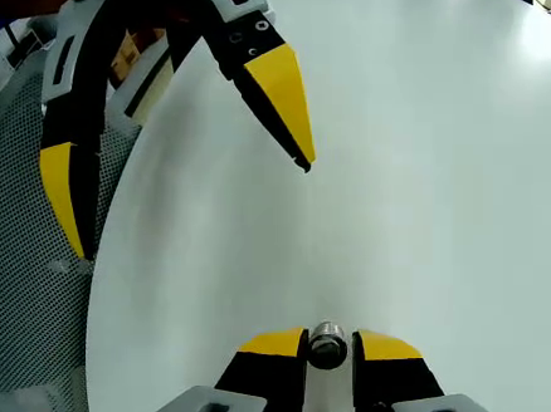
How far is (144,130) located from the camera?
22.8 centimetres

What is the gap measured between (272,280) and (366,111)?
0.466 ft

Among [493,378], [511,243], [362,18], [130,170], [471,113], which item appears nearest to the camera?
[493,378]

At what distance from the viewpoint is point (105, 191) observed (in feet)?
0.702

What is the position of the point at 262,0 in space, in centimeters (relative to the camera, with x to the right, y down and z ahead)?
(-1.0, -8.6, 8.8)

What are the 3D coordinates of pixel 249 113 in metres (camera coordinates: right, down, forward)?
(-0.023, -0.074, 0.207)

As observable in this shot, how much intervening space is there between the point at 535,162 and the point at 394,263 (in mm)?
163

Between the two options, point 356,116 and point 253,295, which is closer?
point 253,295

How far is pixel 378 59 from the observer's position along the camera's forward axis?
0.209 m

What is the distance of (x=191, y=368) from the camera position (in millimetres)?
145

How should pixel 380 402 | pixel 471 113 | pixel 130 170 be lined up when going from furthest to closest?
pixel 130 170
pixel 471 113
pixel 380 402

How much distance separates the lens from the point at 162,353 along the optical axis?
0.496 ft

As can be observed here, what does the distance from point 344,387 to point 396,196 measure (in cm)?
12.4

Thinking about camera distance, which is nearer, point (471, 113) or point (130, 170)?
point (471, 113)

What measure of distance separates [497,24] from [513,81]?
0.502ft

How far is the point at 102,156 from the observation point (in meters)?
0.210

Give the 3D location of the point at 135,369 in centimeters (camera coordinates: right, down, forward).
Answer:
(-11.0, 11.8, 15.0)

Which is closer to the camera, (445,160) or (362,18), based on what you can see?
(445,160)

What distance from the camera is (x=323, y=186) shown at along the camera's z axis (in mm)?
171

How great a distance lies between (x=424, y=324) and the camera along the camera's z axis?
0.127m

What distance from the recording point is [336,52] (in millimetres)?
220

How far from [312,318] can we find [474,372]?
0.113 metres

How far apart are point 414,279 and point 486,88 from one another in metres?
0.202
